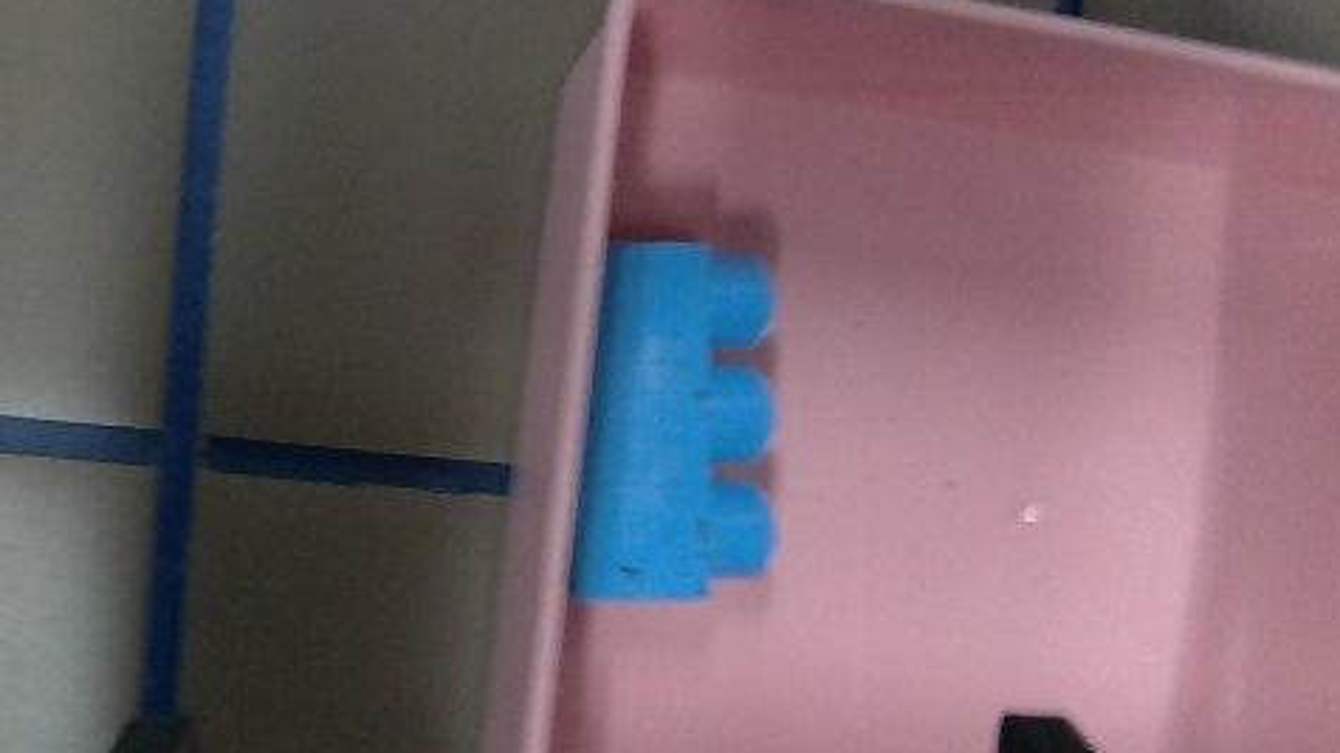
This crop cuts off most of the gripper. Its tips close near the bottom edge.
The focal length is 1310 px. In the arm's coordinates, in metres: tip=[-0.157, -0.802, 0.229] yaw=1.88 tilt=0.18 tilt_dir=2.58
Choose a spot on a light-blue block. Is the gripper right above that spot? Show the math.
Light-blue block: pixel (670, 528)
Spot straight below the gripper: (450, 468)
Gap right in the picture ≈ 0.056 m
Gap up in the picture ≈ -0.013 m
Picture right, in the arm's axes = (cos(yaw), sin(yaw)) = (cos(1.88), sin(1.88)) = (-0.304, 0.953)
Picture up, in the arm's axes = (-sin(yaw), cos(yaw)) = (-0.953, -0.304)
Move = gap right × picture right + gap up × picture up = 0.056 × (-0.304, 0.953) + (-0.013) × (-0.953, -0.304) = (-0.005, 0.057) m
Goal = tip + move = (-0.157, -0.802) + (-0.005, 0.057) = (-0.162, -0.745) m
Distance to move = √((-0.005)² + 0.057²) = 0.057 m
Lined up (within 0.02 m)? 0.057 ≥ 0.02, so no
